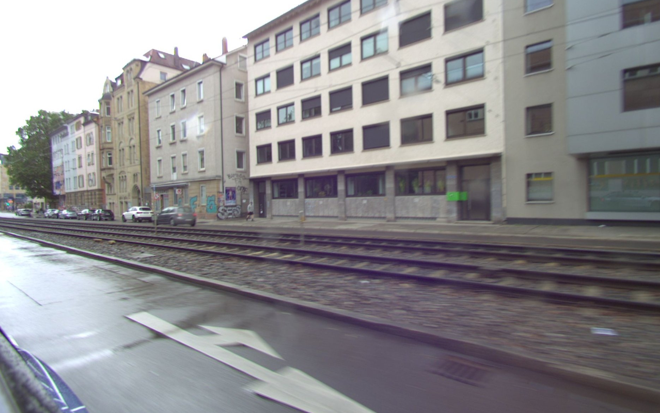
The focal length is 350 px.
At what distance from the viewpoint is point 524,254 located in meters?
8.56

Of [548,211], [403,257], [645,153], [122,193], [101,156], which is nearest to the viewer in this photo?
[403,257]

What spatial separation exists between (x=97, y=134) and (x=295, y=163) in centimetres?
4416

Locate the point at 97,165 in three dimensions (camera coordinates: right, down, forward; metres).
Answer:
(-37.03, -6.43, 55.88)

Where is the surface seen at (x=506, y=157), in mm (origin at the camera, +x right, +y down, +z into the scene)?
(9239, -2510, 18490)

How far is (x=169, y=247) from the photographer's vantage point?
1192 cm

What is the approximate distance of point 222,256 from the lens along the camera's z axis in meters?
9.95

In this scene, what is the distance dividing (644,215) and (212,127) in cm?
3163

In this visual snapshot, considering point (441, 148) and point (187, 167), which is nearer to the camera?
point (441, 148)

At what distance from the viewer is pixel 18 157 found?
75932 millimetres

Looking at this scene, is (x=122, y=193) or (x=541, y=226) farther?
(x=122, y=193)

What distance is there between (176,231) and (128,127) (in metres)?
35.8

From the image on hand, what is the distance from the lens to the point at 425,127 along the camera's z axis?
85.9 feet

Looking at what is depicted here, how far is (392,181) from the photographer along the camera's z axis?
22.9 metres

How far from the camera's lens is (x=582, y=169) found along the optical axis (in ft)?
54.0

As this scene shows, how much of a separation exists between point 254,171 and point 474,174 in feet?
62.5

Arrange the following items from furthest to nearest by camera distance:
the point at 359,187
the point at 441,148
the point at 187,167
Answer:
the point at 187,167 → the point at 359,187 → the point at 441,148

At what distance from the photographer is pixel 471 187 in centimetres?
2025

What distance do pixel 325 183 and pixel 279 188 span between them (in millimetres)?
4064

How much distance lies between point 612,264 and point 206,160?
1295 inches

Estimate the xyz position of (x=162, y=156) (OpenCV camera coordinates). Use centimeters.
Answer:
(-1941, -564, 4050)

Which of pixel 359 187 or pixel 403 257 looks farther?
pixel 359 187

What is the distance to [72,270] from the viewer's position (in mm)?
8108
